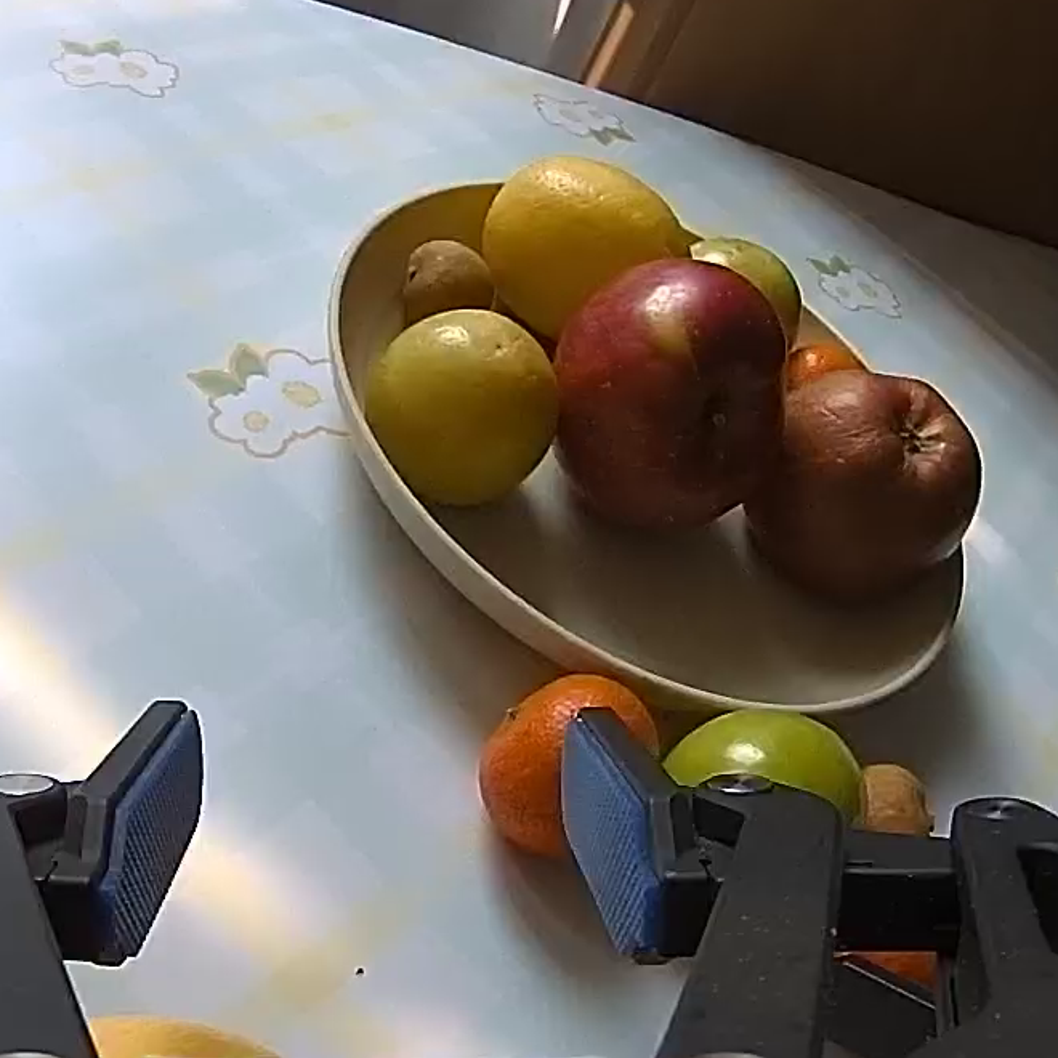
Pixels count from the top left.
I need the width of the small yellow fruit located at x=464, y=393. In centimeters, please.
I'd say 4.4 centimeters.
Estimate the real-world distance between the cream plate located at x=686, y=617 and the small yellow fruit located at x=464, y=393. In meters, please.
Straight line: 0.086 meters.
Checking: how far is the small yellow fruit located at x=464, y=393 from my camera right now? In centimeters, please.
27.7 centimeters from the camera.
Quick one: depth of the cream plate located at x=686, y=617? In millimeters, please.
302 millimeters or so.
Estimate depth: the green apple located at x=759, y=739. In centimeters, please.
23.2 centimeters, roughly.
